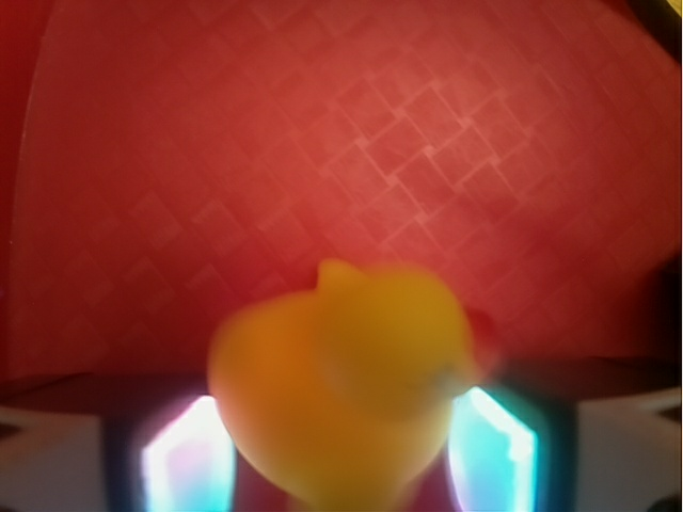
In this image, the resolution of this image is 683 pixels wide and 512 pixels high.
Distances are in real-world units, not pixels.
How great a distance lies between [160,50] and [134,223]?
0.034 m

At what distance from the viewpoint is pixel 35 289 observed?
68mm

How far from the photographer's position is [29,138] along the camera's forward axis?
0.220ft

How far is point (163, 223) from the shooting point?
0.068 metres

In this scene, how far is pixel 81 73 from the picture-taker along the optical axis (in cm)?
6.6

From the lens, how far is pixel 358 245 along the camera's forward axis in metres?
0.067

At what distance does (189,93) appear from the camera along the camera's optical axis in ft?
0.218

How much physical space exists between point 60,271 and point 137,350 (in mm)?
23

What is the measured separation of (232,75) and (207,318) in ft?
0.155

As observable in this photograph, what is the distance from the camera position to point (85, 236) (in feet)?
0.222

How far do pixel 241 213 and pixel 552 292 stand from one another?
63mm

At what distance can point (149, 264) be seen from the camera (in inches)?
2.68

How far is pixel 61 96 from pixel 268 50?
4.3 centimetres

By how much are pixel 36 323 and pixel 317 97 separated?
73mm

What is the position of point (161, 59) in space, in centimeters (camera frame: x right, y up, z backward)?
(-3.2, 4.0, -6.6)

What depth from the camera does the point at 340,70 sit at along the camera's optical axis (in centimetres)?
6.6

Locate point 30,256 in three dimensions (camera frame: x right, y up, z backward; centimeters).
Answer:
(-6.1, 0.1, -6.8)

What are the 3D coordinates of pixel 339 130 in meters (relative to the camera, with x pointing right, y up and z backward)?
(0.003, 0.025, -0.066)
